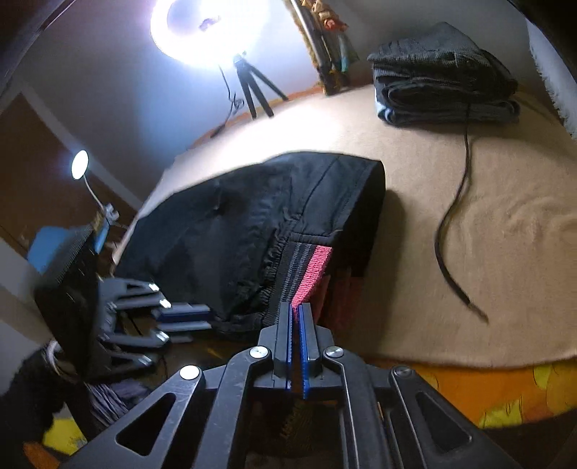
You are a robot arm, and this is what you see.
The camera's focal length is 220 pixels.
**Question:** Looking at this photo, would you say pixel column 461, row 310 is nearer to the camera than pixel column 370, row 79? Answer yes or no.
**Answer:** yes

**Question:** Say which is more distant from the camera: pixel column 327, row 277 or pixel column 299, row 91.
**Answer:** pixel column 299, row 91

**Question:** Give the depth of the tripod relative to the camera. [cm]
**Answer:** 40.6 centimeters

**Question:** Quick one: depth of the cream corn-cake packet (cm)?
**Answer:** not in this picture

